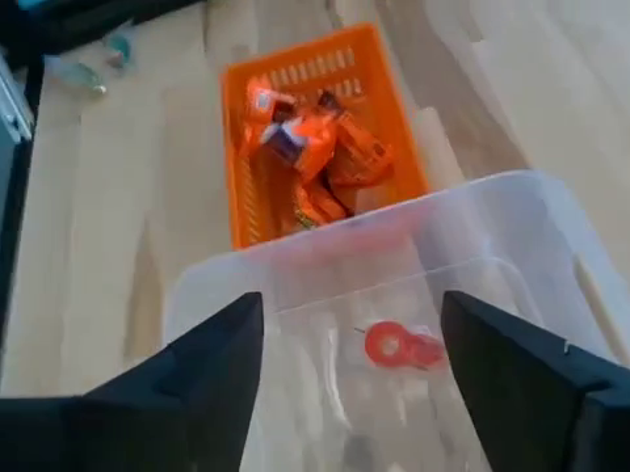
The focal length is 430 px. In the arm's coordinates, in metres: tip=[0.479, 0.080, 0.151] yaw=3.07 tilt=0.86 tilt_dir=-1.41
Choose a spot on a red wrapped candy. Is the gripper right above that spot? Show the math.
Red wrapped candy: at (402, 346)
Where the gripper would land: (410, 387)
Offset right in the image ≈ -0.002 m
Offset up in the image ≈ 0.022 m
Image right, in the arm's axes = (cos(yaw), sin(yaw)) = (cos(3.07), sin(3.07)) = (-0.997, 0.072)
Image up, in the arm's axes = (-sin(yaw), cos(yaw)) = (-0.072, -0.997)
Move = offset right × image right + offset up × image up = -0.002 × (-0.997, 0.072) + 0.022 × (-0.072, -0.997) = (0.000, -0.022) m
New position = tip + move = (0.479, 0.080) + (0.000, -0.022) = (0.479, 0.058) m
Distance to move = √(0.000² + (-0.022)²) = 0.022 m
Lined up (within 0.02 m)? 0.022 ≥ 0.02, so no
